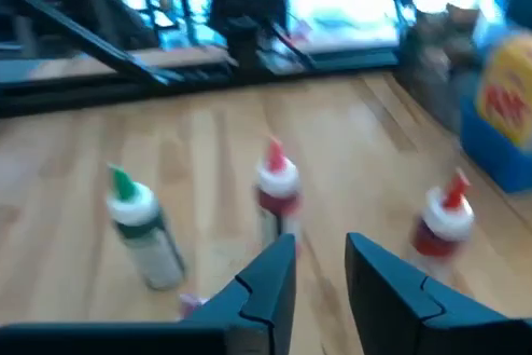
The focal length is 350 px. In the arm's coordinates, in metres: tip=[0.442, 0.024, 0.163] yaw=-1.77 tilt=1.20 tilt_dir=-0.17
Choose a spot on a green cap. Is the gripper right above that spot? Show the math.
Green cap: at (125, 190)
Spot straight below the gripper: below the picture
Offset right in the picture ≈ -0.127 m
Offset up in the picture ≈ 0.103 m
Picture right, in the arm's axes = (cos(yaw), sin(yaw)) = (cos(-1.77), sin(-1.77)) = (-0.198, -0.980)
Picture up, in the arm's axes = (-sin(yaw), cos(yaw)) = (0.980, -0.198)
Move = offset right × picture right + offset up × picture up = -0.127 × (-0.198, -0.980) + 0.103 × (0.980, -0.198) = (0.126, 0.104) m
Target = tip + move = (0.442, 0.024) + (0.126, 0.104) = (0.568, 0.128) m
Distance to move = √(0.126² + 0.104²) = 0.163 m
Lined up (within 0.02 m)? 0.163 ≥ 0.02, so no
